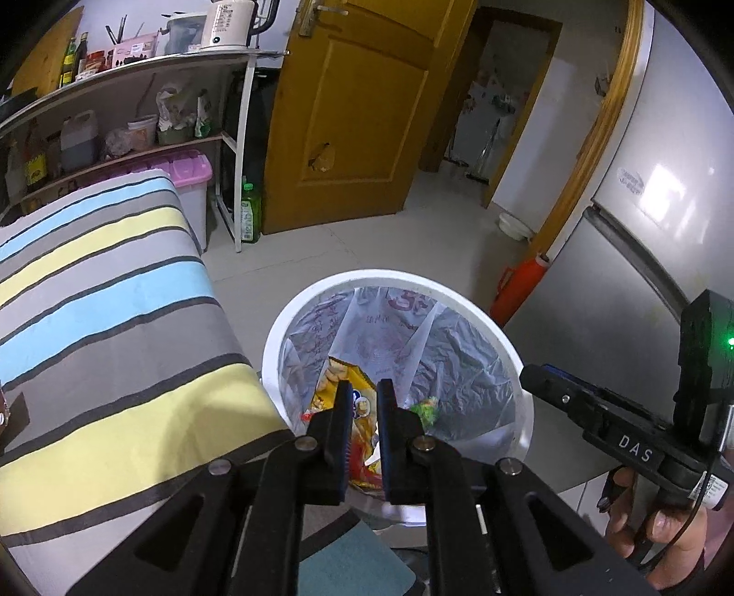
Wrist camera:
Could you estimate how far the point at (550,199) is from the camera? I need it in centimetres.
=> 170.9 centimetres.
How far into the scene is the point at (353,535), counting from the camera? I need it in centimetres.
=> 9.7 centimetres.
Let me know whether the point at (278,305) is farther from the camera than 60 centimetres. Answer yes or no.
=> Yes.
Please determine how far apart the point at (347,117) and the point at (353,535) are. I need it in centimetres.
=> 117.3 centimetres.
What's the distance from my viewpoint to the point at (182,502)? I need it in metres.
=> 0.048 metres.
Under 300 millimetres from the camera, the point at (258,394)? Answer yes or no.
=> Yes.
